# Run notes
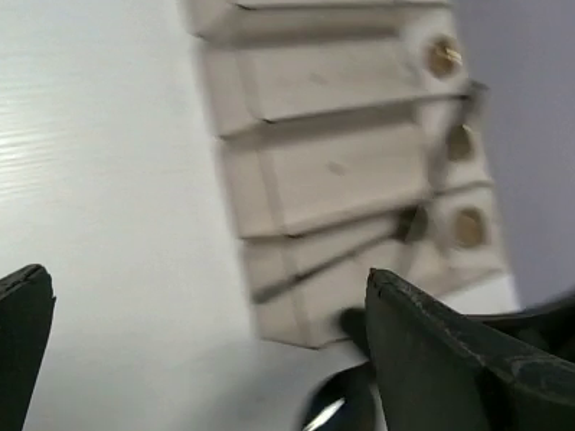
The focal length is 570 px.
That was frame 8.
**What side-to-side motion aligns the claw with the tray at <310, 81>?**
right by 2.9 inches

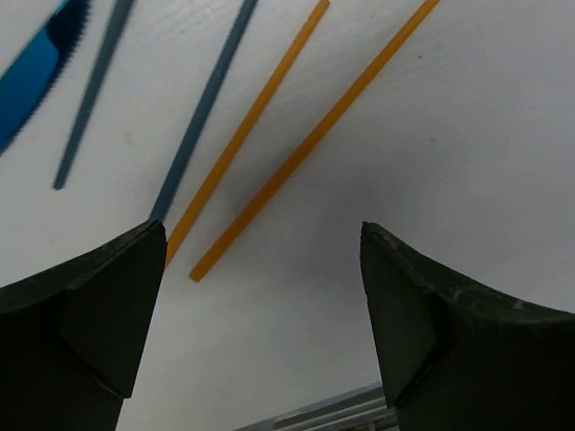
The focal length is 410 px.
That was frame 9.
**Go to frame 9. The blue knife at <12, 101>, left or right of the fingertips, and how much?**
left by 4.7 inches

